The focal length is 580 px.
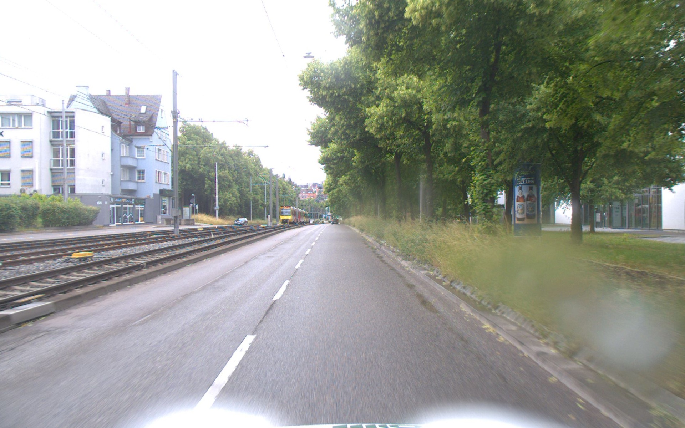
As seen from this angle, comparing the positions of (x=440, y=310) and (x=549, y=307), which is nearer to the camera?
(x=549, y=307)

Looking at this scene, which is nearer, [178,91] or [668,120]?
[668,120]

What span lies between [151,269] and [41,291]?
3402mm

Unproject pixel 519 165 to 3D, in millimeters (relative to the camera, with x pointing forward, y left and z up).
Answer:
(27988, -8349, 2099)

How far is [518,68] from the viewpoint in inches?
529

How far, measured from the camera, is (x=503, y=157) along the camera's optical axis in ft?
90.4

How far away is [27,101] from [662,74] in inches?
2938

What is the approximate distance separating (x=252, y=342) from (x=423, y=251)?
34.2 ft

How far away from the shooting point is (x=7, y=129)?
63703 mm

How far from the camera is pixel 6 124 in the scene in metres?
63.7

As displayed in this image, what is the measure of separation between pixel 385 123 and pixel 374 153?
13270 millimetres

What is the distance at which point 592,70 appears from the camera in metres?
17.3

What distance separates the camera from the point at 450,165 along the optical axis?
1415 inches

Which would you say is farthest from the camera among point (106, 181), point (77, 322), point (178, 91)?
point (106, 181)

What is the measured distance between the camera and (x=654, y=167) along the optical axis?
2203cm

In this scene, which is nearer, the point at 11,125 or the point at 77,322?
the point at 77,322

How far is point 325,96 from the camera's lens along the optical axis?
76.3 feet

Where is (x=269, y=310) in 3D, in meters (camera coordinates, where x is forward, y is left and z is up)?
(8.87, 1.22, -1.47)

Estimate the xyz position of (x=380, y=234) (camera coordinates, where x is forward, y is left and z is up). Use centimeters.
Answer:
(3143, -178, -126)

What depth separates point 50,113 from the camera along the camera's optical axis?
65.4 meters

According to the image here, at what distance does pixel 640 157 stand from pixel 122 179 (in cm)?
6732

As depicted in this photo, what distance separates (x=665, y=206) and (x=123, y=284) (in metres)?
54.4

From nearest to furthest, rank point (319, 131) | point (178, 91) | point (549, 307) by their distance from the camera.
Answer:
point (549, 307), point (319, 131), point (178, 91)
